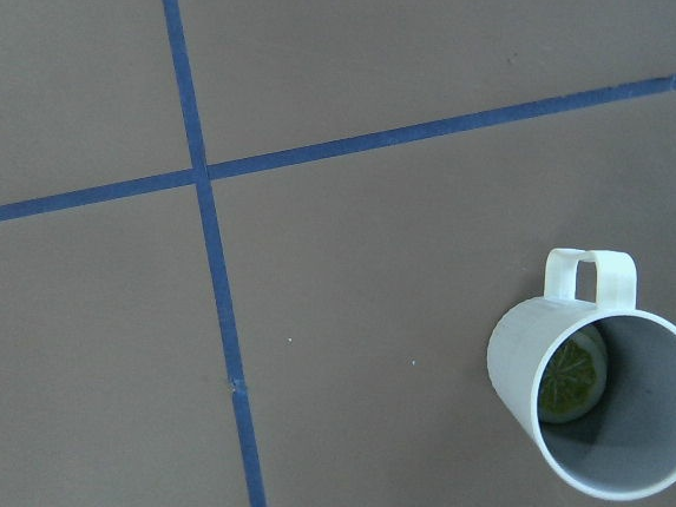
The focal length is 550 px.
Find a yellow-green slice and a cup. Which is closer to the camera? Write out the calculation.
Yellow-green slice: pixel (573, 382), depth: about 32.4 cm
Cup: pixel (636, 442), depth: about 28.0 cm
Compare the depths: 28.0 < 32.4
Answer: cup
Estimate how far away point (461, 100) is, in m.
0.351
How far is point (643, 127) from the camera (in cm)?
34.9
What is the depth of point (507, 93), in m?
0.351
